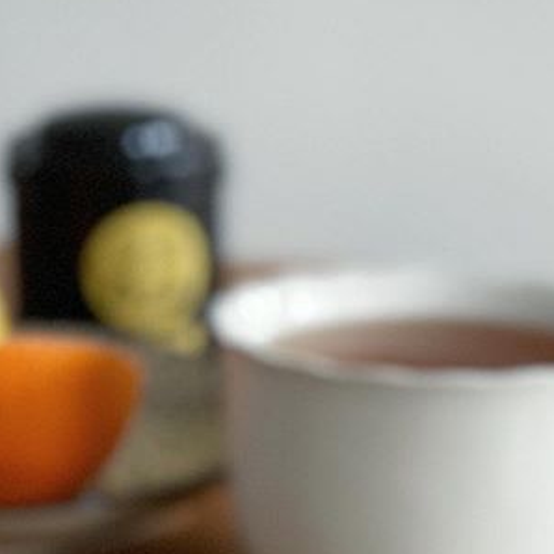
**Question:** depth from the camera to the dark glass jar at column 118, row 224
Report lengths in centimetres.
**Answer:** 78.3 centimetres

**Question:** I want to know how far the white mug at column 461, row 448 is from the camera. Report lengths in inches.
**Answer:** 25.2 inches

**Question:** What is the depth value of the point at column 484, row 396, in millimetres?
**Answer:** 633 millimetres

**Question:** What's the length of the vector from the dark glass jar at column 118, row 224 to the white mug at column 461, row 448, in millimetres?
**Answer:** 184 millimetres

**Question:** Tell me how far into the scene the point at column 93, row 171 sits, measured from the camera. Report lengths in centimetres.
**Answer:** 77.2 centimetres

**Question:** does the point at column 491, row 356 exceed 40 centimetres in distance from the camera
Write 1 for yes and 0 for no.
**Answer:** 1

